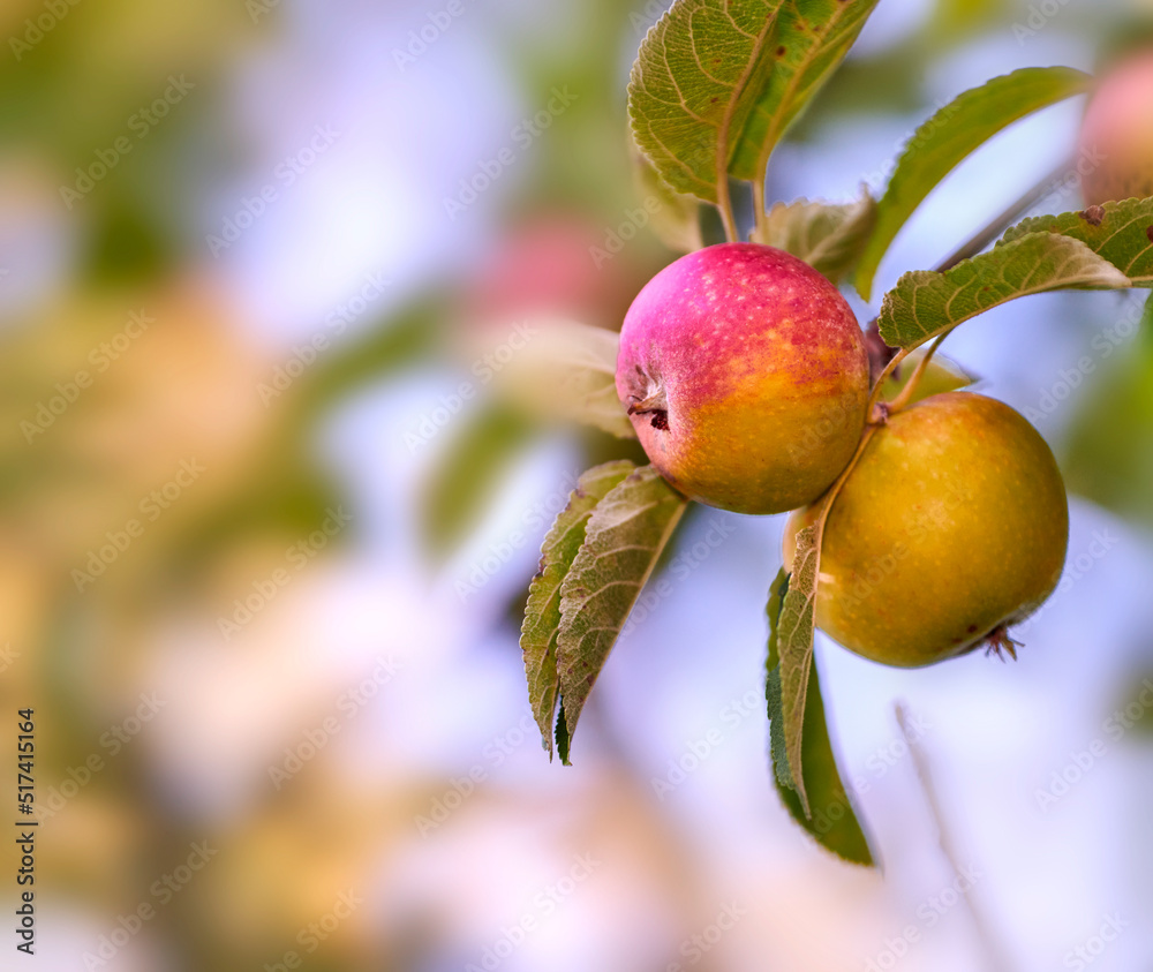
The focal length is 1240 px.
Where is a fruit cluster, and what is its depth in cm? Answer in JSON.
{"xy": [806, 447], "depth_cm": 26.5}
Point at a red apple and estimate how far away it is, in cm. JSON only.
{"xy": [744, 377], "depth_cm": 25.9}
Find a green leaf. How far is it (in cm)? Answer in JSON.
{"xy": [550, 592], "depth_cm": 28.0}
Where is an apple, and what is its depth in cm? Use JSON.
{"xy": [941, 533], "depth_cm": 27.5}
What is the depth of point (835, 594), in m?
0.289
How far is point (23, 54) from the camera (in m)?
0.408
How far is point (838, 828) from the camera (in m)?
0.321
